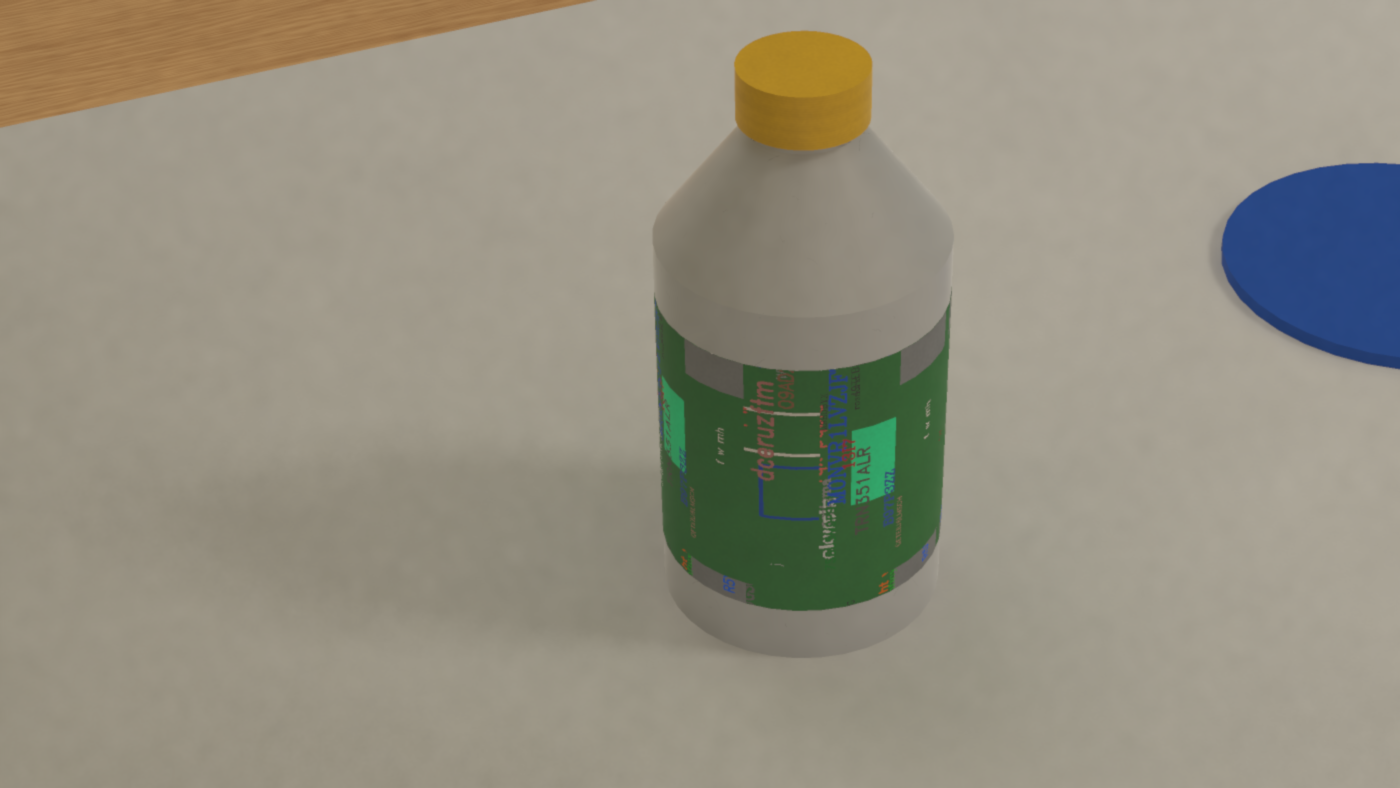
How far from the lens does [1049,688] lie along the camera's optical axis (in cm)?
58.4

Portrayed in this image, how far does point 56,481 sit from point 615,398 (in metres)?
0.150

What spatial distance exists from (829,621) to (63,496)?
0.209 m

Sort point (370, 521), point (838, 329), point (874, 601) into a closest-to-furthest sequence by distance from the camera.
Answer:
point (838, 329) → point (874, 601) → point (370, 521)

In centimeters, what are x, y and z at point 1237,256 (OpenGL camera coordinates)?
(15.7, 4.0, -72.3)

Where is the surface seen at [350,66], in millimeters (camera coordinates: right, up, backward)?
(-118, 110, -836)

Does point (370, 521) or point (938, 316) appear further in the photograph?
point (370, 521)

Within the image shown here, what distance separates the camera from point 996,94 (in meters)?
0.811

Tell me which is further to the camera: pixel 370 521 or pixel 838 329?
pixel 370 521

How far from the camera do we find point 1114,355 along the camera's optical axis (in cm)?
69.2

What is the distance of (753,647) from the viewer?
1.952 feet

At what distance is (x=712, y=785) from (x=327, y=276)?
0.240 metres

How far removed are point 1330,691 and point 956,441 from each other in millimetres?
127

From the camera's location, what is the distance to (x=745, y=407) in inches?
21.78

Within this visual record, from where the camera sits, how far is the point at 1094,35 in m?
0.843

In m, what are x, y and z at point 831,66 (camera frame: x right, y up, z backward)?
(0.028, 0.071, -0.536)

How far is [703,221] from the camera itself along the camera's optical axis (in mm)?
546

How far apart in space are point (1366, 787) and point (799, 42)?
0.209 metres

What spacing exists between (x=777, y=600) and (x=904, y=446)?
0.049 metres

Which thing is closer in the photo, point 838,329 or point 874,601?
point 838,329

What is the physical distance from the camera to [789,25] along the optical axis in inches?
33.58

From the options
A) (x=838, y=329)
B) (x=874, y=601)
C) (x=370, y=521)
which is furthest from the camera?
(x=370, y=521)

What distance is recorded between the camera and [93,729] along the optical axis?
579 millimetres
